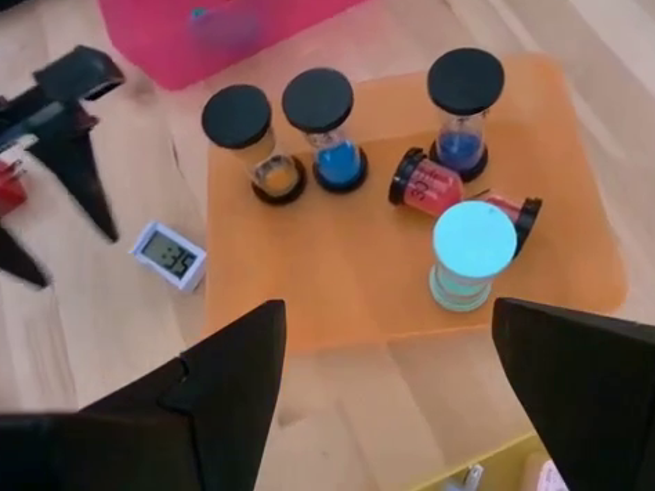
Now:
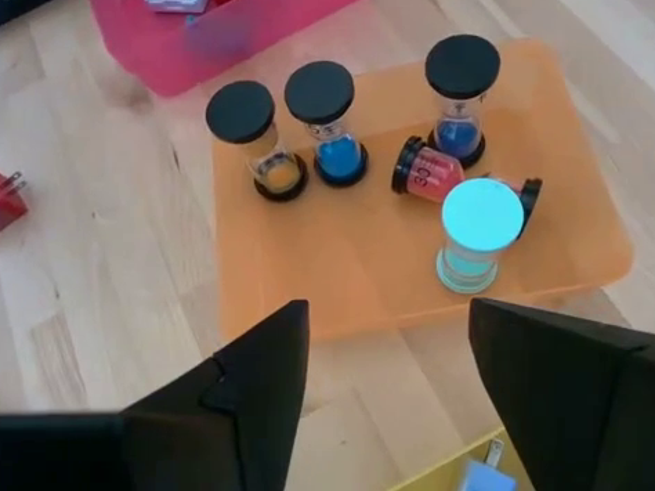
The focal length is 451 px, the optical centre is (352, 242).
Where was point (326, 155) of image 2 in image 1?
[325, 162]
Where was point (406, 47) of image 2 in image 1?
[416, 49]
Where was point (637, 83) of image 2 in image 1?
[650, 102]
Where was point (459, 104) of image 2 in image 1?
[461, 118]
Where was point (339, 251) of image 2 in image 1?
[332, 258]
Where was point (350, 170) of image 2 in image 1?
[348, 176]
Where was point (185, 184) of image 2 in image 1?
[183, 181]
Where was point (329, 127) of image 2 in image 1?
[327, 136]
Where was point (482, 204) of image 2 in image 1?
[475, 228]
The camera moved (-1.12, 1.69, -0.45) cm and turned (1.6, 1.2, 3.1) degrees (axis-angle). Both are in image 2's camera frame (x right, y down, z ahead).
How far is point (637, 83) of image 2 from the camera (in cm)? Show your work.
In image 1: (650, 102)
Lens distortion: small
Without the rotation = (650, 102) rotated by (-1.6, -1.2, -3.1) degrees = (627, 102)
Parallax in y = 102 - 83 = 19 px
Pixels from centre = 102 - 242 = -140 px
Depth = (focal length × move down - pixels from centre × move ahead) / parallax = (451 × 1.69 - (-140) × (-0.45)) / 19 = (762.19 - 63) / 19 = 699.19 / 19 = 36.8 cm
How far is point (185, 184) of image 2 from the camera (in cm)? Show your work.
In image 1: (183, 181)
Lens distortion: small
Without the rotation = (183, 181) rotated by (-1.6, -1.2, -3.1) degrees = (170, 203)
Parallax in y = 203 - 184 = 19 px
Pixels from centre = 203 - 242 = -39 px
Depth = (focal length × move down - pixels from centre × move ahead) / parallax = (451 × 1.69 - (-39) × (-0.45)) / 19 = (762.19 - 17.55) / 19 = 744.64 / 19 = 39.2 cm
